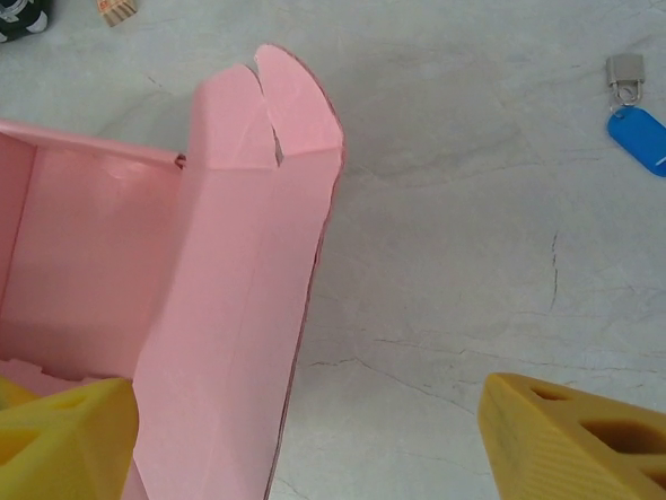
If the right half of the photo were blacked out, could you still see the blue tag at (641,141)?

No

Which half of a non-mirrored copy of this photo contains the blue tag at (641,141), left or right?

Right

